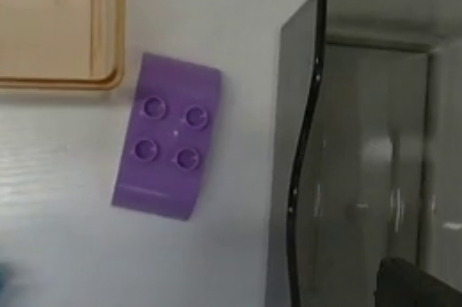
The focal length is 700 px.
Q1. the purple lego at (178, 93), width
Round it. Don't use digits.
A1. three centimetres

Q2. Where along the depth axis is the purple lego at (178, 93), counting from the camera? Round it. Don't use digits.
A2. twenty-six centimetres

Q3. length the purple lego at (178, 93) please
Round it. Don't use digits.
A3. six centimetres

